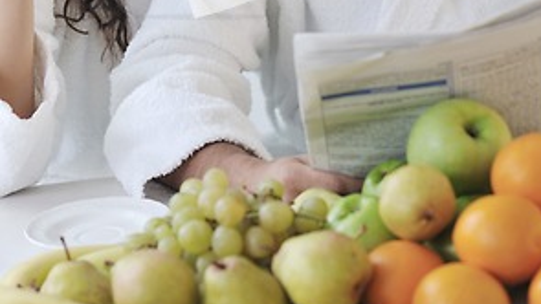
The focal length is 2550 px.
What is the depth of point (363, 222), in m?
1.989
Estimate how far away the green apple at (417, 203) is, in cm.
197.2
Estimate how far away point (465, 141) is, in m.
2.031
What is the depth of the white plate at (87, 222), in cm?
234.9
